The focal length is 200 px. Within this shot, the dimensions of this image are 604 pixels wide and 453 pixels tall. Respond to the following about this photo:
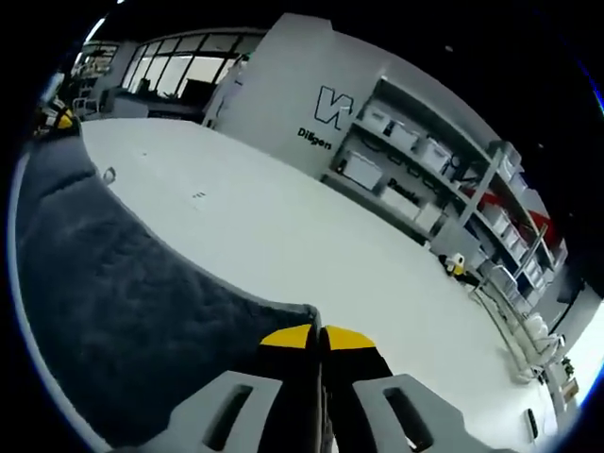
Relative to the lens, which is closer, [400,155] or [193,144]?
[193,144]

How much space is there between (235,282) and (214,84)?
377.4cm

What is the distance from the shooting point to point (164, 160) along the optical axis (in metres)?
0.302

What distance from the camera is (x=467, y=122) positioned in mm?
1749

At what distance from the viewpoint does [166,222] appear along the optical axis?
0.185 metres

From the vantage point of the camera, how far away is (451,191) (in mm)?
1677

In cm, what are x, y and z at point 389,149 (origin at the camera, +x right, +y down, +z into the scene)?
(92.3, -103.8, 214.2)

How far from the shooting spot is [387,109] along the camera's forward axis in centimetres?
196.7

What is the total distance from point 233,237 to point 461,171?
9.371 ft

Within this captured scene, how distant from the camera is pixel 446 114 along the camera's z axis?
1.799 meters

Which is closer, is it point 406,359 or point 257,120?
point 406,359

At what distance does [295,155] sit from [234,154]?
1954 mm

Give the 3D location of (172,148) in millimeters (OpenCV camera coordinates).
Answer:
(-351, -215, 371)

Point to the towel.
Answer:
(104, 311)

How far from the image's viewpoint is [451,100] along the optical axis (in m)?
1.707

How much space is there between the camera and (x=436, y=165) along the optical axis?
5.262 ft

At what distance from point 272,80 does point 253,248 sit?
2656mm

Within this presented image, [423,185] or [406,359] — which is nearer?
[406,359]
